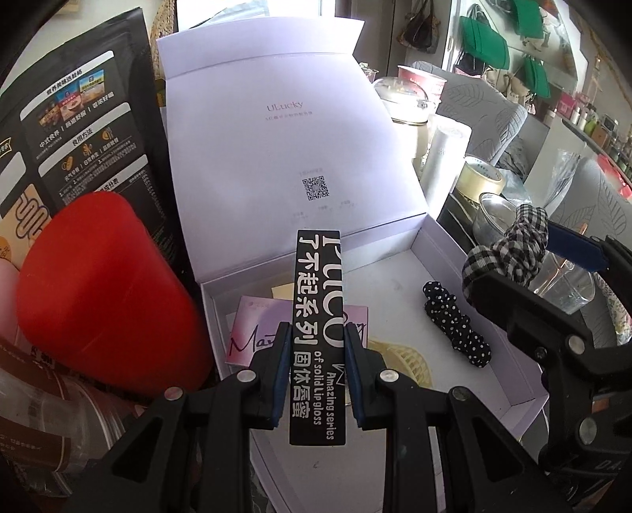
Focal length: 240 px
Question: Please tell me the depth of the spot at (463, 253) as seen from the camera. Roughly is fine. Don't use digits.
Answer: Twenty centimetres.

Question: Could you figure out which of the spot at (293, 424) and the spot at (293, 464) is farther away?
Answer: The spot at (293, 464).

Question: Relative to the camera, is the spot at (177, 103) farther off than the spot at (339, 64)? Write 1 for yes and 0 for no.
Answer: 0

Question: need distance the spot at (463, 253) to the spot at (222, 345)
Roughly is fine. Don't use digits.
Answer: Twenty-two centimetres.

Question: How far is the spot at (398, 279) from me, looking through this camera? Roughly is fine. Don't use digits.
Answer: Twenty-four centimetres.

Question: Camera distance of the spot at (222, 345)? Roughly is fine. Don't use digits.
Answer: Sixteen centimetres.

Question: Between the spot at (177, 103) and the spot at (293, 464), what's the distance? Roughly is fine. Don't use digits.
Answer: Thirty-three centimetres.

